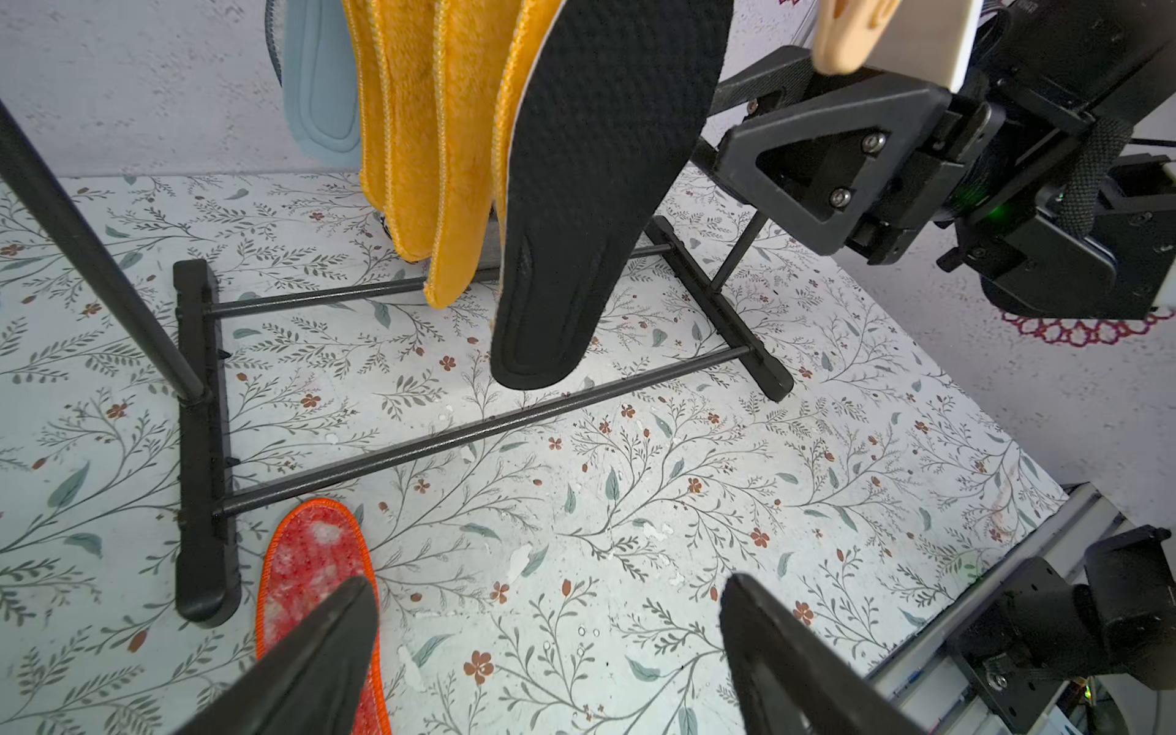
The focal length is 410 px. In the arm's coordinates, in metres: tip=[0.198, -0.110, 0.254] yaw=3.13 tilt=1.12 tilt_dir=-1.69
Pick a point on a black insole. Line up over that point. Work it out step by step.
Black insole: at (622, 82)
Where the gripper would land: (481, 660)
Error right in the image ≈ 0.009 m
Error up in the image ≈ 0.134 m
Image right, in the arm's axes = (cos(yaw), sin(yaw)) = (cos(3.13), sin(3.13)) = (-1.000, 0.012)
Image up, in the arm's axes = (-sin(yaw), cos(yaw)) = (-0.012, -1.000)
Move = error right × image right + error up × image up = 0.009 × (-1.000, 0.012) + 0.134 × (-0.012, -1.000) = (-0.011, -0.134) m
New position = tip + move = (0.198, -0.110) + (-0.011, -0.134) = (0.187, -0.244) m
Length of the move = √((-0.011)² + (-0.134)²) = 0.134 m
Lined up before the move (within 0.02 m)? 0.134 ≥ 0.02, so no
